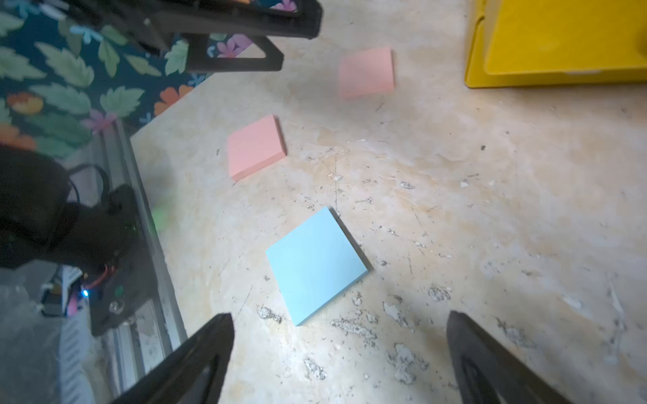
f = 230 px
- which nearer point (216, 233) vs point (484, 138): point (484, 138)
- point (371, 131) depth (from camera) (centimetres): 28
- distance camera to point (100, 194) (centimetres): 37
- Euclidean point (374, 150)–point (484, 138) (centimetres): 11
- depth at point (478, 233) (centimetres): 19
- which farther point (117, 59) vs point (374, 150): point (117, 59)
